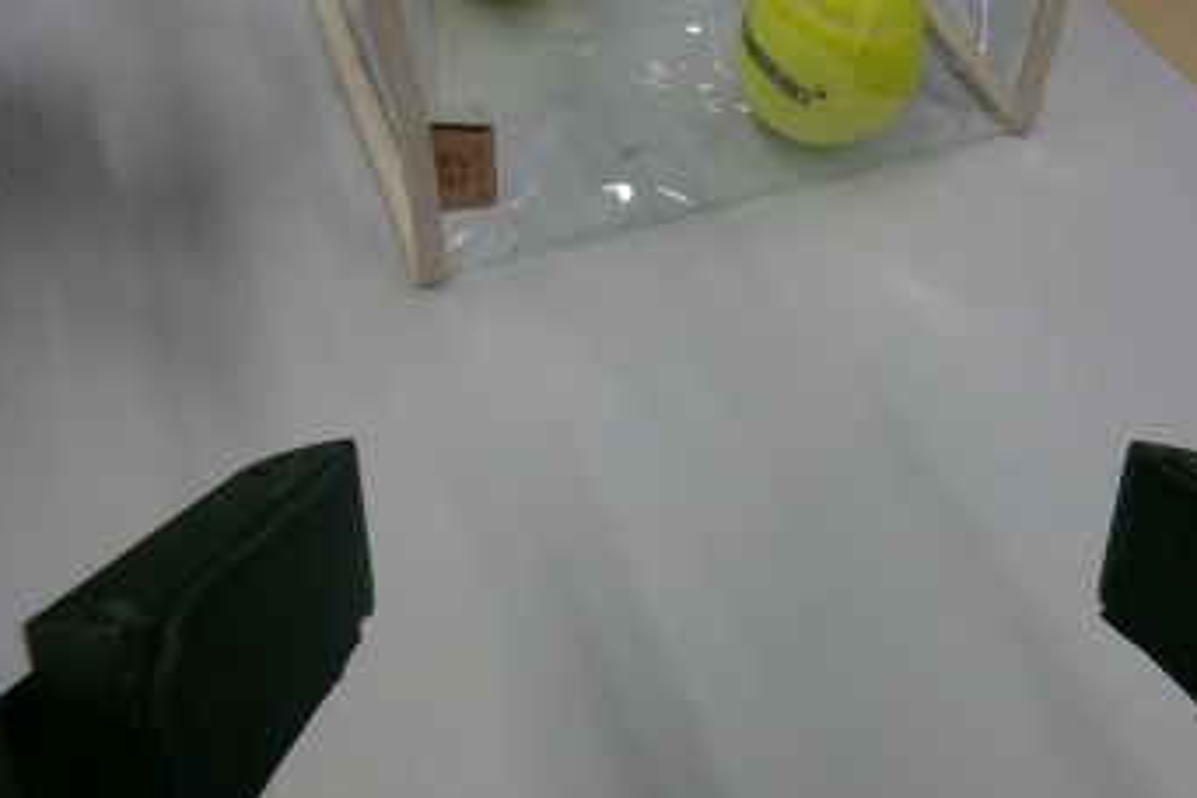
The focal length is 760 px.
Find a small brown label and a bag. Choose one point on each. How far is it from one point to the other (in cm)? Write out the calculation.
Small brown label: at (463, 166), depth ≈ 21.7 cm
Bag: at (404, 159), depth ≈ 20.7 cm
Offset across the image ≈ 1.4 cm
Depth offset = 21.7 − 20.7 = 1.0 cm
Straight-line distance = √(offset across the image² + depth offset²) = √(1.4² + 1.0²) = 1.7 cm
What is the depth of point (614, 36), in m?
0.321
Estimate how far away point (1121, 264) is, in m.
0.278
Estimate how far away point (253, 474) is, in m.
0.080
